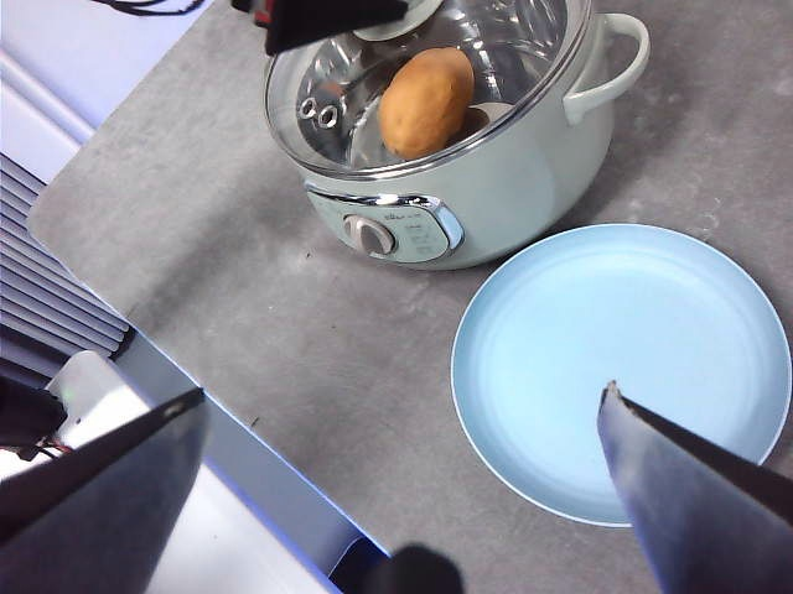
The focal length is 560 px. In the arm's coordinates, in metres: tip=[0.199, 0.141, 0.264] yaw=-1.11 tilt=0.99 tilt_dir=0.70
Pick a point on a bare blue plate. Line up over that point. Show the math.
Bare blue plate: pixel (622, 370)
Spot straight below the gripper: (543, 559)
Error right in the picture ≈ 0.067 m
Error up in the picture ≈ 0.108 m
Picture right, in the arm's axes = (cos(yaw), sin(yaw)) = (cos(-1.11), sin(-1.11)) = (0.445, -0.896)
Picture up, in the arm's axes = (-sin(yaw), cos(yaw)) = (0.896, 0.445)
Move = error right × picture right + error up × picture up = 0.067 × (0.445, -0.896) + 0.108 × (0.896, 0.445) = (0.127, -0.012) m
Target = tip + move = (0.199, 0.141) + (0.127, -0.012) = (0.326, 0.129) m
Distance to move = √(0.127² + (-0.012)²) = 0.128 m
Already lined up (within 0.02 m)? 0.128 ≥ 0.02, so no
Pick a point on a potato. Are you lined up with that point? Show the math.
Potato: pixel (426, 100)
Spot straight below the gripper: (543, 559)
Error right in the picture ≈ -0.034 m
Error up in the picture ≈ 0.298 m
Picture right, in the arm's axes = (cos(yaw), sin(yaw)) = (cos(-1.11), sin(-1.11)) = (0.445, -0.896)
Picture up, in the arm's axes = (-sin(yaw), cos(yaw)) = (0.896, 0.445)
Move = error right × picture right + error up × picture up = -0.034 × (0.445, -0.896) + 0.298 × (0.896, 0.445) = (0.252, 0.163) m
Target = tip + move = (0.199, 0.141) + (0.252, 0.163) = (0.451, 0.304) m
Distance to move = √(0.252² + 0.163²) = 0.300 m
Lined up (within 0.02 m)? 0.300 ≥ 0.02, so no
